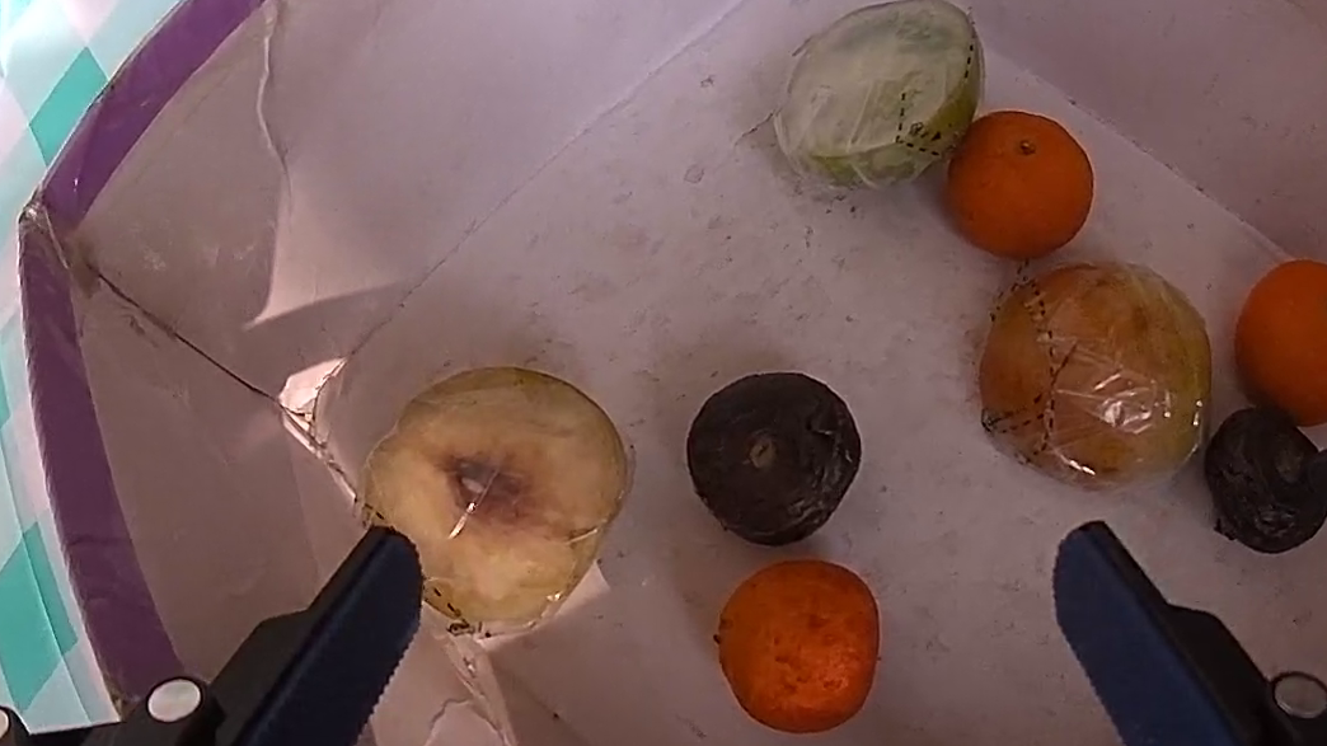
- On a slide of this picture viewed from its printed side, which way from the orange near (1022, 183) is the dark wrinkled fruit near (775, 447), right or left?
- Left.
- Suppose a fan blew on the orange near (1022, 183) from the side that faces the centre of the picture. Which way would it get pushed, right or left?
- Right.
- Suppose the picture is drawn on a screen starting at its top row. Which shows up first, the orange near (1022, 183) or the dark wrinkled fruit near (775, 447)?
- The orange.
